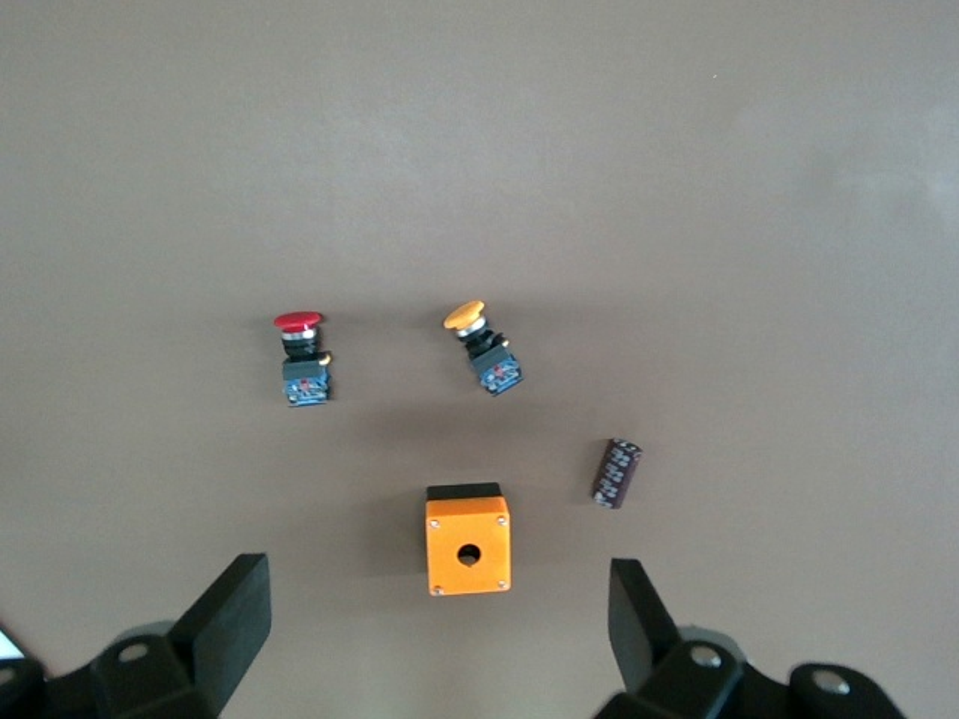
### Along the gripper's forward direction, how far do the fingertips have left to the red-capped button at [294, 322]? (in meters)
0.33 meters

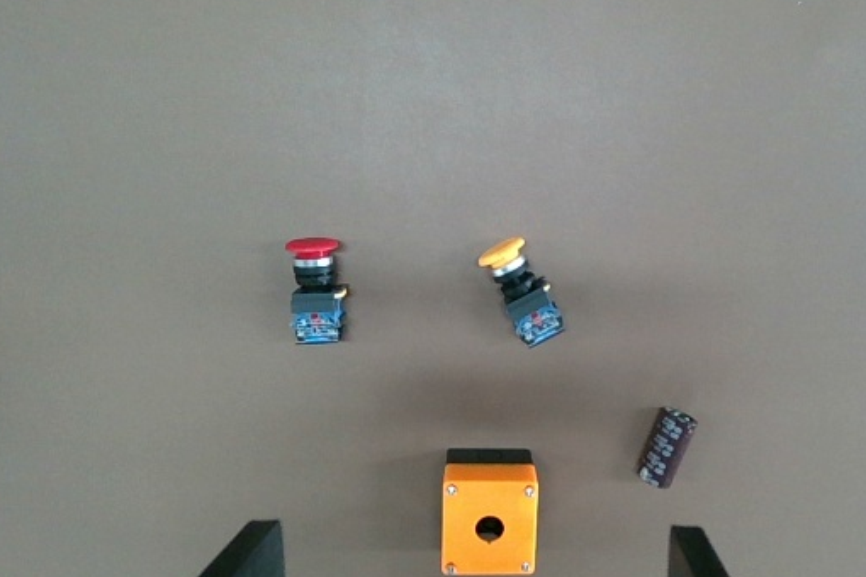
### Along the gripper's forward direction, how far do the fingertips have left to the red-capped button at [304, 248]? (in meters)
0.33 meters

